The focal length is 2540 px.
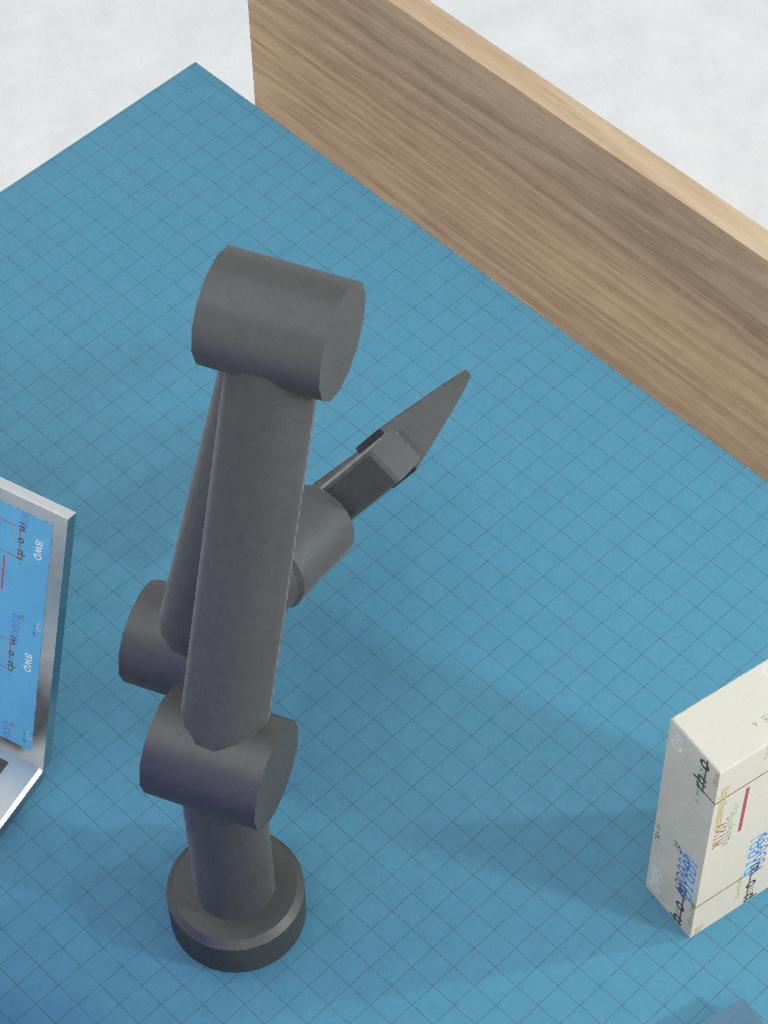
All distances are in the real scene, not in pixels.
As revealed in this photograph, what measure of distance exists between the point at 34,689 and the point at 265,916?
0.189m

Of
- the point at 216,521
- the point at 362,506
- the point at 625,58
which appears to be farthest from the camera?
the point at 625,58

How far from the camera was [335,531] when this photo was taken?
1435mm

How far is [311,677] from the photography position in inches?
60.37

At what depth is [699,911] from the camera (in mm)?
1405

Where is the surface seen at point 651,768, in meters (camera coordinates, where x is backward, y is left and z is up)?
(-1.493, -0.157, -0.151)

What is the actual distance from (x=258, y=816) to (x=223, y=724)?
54 mm

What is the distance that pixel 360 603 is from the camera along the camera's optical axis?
5.136 ft

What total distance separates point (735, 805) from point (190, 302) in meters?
0.580

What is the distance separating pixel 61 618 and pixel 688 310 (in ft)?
1.654

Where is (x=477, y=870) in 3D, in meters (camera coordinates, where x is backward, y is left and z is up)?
(-1.454, -0.054, -0.205)

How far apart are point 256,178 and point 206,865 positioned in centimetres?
60.0

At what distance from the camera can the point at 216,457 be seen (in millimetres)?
1207

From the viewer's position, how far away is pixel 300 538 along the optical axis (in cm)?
141.7

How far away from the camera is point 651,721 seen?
1.512 meters

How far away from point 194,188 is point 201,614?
1.972ft

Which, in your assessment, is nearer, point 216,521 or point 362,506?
point 216,521

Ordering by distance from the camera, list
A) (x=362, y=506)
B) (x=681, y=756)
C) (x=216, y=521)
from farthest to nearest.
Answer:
(x=362, y=506)
(x=681, y=756)
(x=216, y=521)

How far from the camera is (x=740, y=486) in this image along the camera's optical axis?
5.301ft

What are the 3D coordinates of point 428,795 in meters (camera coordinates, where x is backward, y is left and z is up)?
(-1.484, -0.026, -0.166)

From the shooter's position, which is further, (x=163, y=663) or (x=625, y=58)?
(x=625, y=58)

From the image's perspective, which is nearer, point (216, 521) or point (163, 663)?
point (216, 521)

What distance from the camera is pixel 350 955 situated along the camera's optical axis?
1.423 metres
